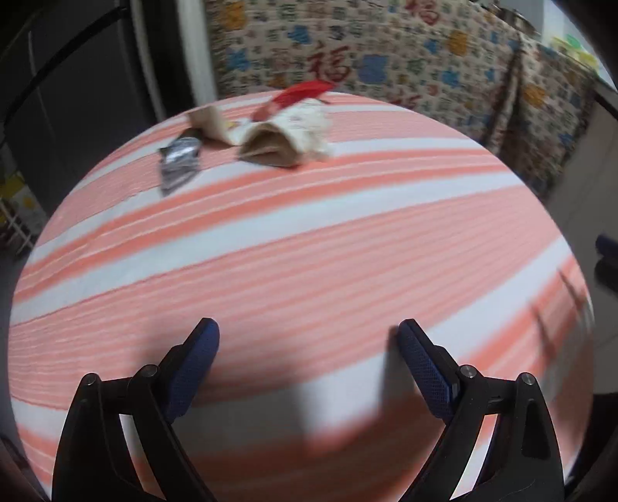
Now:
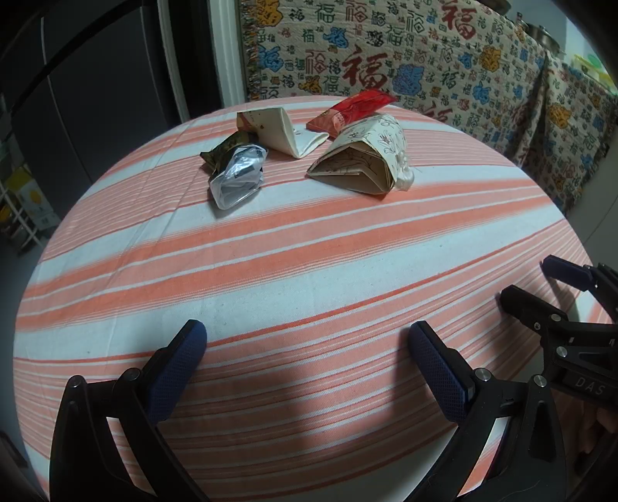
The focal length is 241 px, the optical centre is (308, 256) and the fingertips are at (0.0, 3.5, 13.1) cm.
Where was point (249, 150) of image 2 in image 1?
[184, 141]
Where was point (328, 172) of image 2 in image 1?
[252, 152]
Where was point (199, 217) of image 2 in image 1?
[151, 197]
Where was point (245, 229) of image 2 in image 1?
[180, 202]
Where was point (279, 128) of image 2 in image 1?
[211, 122]
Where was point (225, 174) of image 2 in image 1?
[165, 162]
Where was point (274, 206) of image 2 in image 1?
[205, 183]
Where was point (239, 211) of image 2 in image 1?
[180, 189]
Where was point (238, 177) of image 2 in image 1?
[175, 162]
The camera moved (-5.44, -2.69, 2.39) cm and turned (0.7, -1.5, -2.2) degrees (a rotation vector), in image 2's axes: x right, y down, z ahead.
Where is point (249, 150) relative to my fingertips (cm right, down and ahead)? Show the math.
In image 1: (184, 141)
Lens distortion: too large to triangulate
Estimated depth ≈ 13.7 cm
Right of the camera ≈ -3.7 cm
Down from the camera ≈ -6.6 cm
From the fingertips = (right, down, depth) − fingertips = (-3.7, -6.6, 13.7) − (0.0, 3.5, 13.1) = (-3.7, -10.1, 0.6) cm
If I closed now, would that point be between the fingertips? no
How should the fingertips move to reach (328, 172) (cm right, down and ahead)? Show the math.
In image 1: (252, 152)
Lens distortion: too large to triangulate
Estimated depth ≈ 16.3 cm
Right of the camera ≈ 1.5 cm
Down from the camera ≈ -5.9 cm
From the fingertips = (right, down, depth) − fingertips = (1.5, -5.9, 16.3) − (0.0, 3.5, 13.1) = (1.5, -9.4, 3.2) cm
If I closed now, would that point be between the fingertips? no
